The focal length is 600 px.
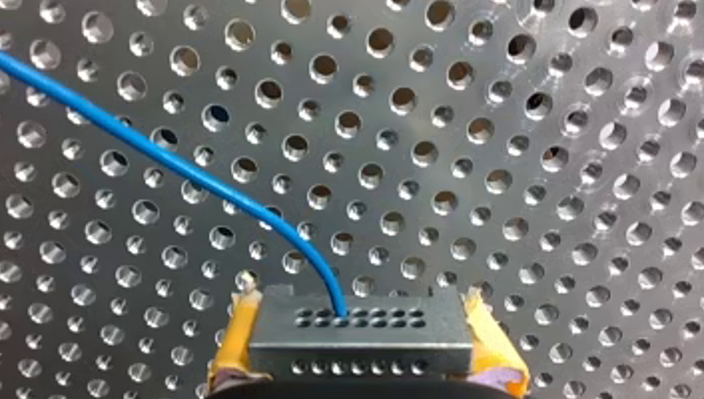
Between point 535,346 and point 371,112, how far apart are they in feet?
0.383

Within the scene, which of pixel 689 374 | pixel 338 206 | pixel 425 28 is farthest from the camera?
pixel 689 374

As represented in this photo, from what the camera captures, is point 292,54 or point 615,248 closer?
point 292,54

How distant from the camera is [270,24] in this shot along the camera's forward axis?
19.3 centimetres

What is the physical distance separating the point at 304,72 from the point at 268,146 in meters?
0.028

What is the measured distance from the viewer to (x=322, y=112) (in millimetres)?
204

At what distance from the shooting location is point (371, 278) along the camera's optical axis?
22.8 cm

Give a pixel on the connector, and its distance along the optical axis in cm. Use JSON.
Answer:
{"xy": [361, 352], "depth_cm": 10.8}

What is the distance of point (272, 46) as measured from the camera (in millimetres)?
196

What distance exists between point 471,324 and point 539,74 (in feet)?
0.362

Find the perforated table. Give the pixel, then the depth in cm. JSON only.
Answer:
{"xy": [569, 126], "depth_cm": 20.7}

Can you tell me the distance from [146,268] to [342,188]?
0.081 metres

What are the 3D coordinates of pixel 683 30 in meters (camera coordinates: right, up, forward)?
(0.105, 0.053, 0.195)

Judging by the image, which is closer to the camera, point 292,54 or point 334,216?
point 292,54

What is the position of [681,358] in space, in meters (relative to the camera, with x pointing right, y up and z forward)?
(0.133, -0.064, 0.243)

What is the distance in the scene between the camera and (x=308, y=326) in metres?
0.114

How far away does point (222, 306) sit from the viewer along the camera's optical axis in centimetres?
23.2

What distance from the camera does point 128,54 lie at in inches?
7.73

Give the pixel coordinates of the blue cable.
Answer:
(176, 164)

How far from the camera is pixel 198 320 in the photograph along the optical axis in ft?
0.769
